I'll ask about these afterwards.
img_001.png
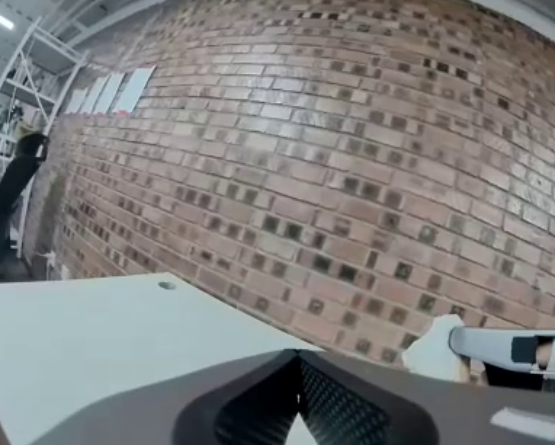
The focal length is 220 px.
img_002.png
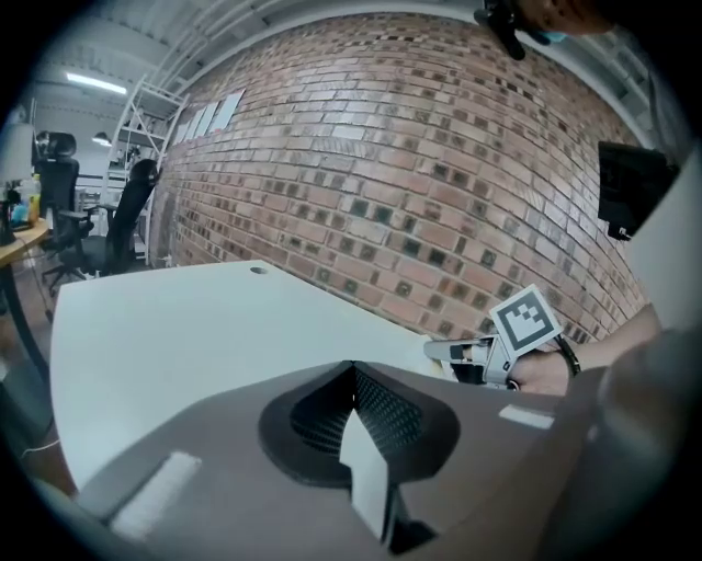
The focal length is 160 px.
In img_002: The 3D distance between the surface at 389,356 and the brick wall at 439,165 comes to 533mm.
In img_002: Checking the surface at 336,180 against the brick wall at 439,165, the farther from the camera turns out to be the surface at 336,180.
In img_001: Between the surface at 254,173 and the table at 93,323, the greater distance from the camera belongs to the surface at 254,173.
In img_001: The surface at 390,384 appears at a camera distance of 64mm.
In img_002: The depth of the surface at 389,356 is 331mm.
